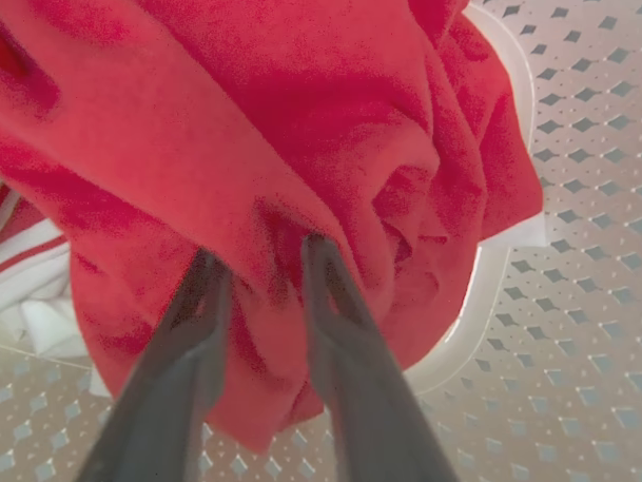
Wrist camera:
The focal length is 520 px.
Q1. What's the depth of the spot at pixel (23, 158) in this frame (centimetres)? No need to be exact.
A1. 12

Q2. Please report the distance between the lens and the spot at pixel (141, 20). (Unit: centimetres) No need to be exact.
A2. 11

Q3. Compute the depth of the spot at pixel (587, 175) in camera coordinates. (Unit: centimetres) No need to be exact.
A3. 22

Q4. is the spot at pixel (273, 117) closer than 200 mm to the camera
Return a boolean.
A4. True

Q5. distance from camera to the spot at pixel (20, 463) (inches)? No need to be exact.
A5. 6

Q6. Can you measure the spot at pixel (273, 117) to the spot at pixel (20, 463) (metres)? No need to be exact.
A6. 0.13

